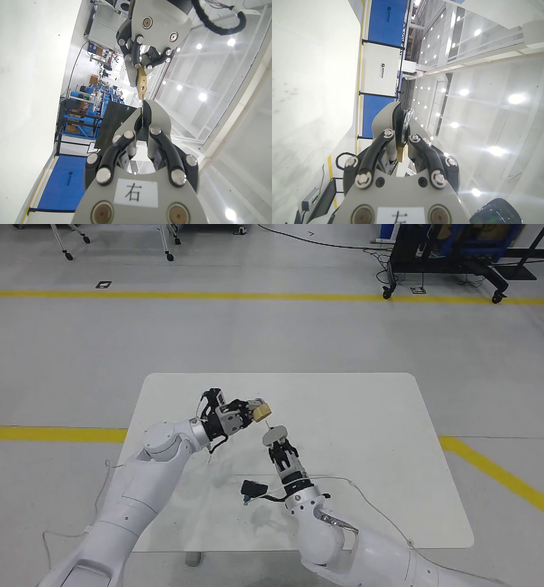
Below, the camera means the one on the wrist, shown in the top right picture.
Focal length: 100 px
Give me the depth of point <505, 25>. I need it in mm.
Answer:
2468 mm.
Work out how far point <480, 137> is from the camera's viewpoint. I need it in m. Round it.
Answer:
5.68 m.
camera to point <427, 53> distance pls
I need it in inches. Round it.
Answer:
389 in.
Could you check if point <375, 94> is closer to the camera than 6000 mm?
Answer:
Yep.
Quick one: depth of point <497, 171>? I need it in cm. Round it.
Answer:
488 cm.
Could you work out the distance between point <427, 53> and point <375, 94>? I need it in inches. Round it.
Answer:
358 in.
